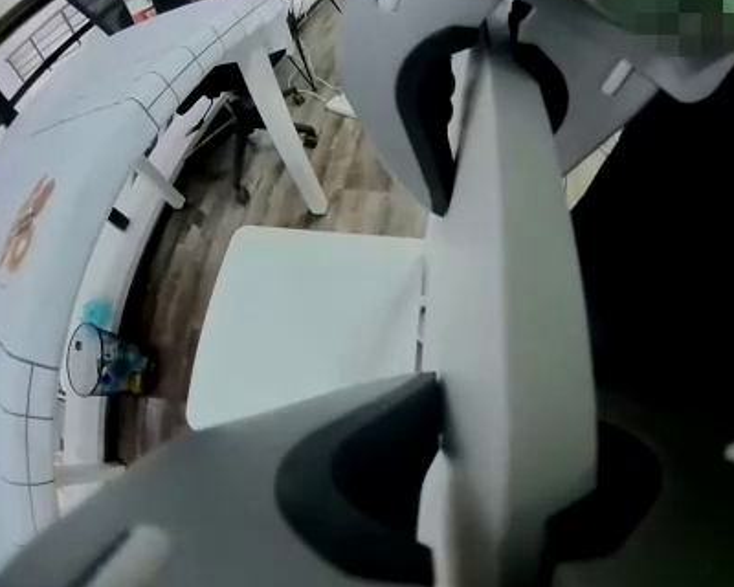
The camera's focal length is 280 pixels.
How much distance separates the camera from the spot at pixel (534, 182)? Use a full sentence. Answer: The depth of the spot at pixel (534, 182) is 6.1 centimetres.
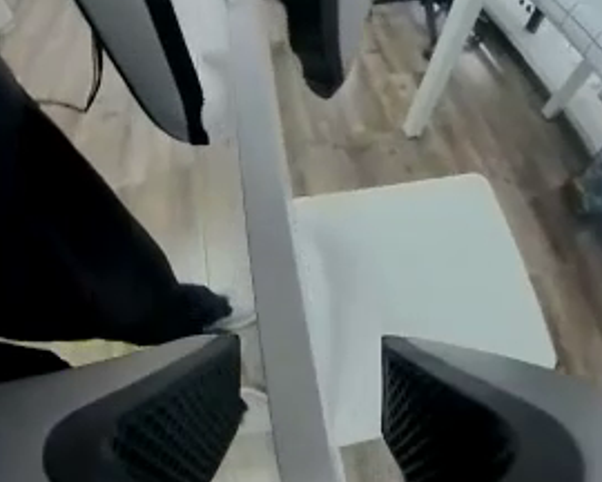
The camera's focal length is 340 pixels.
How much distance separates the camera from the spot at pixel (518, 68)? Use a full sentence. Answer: The depth of the spot at pixel (518, 68) is 129.5 centimetres.
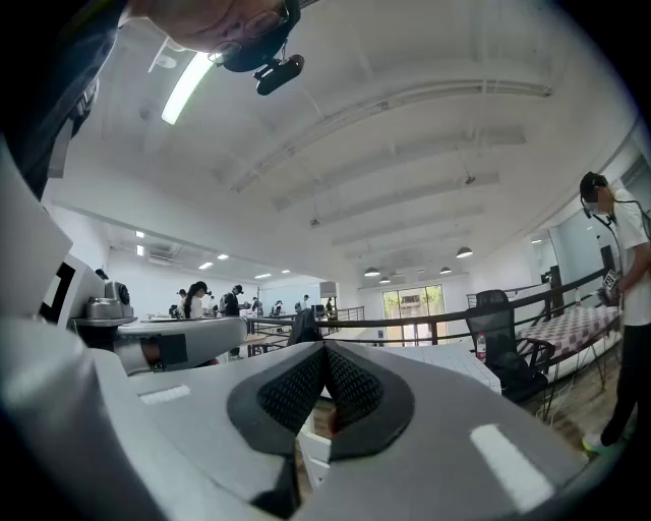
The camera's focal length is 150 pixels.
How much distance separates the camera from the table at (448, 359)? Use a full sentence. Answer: The depth of the table at (448, 359) is 78.0 centimetres.
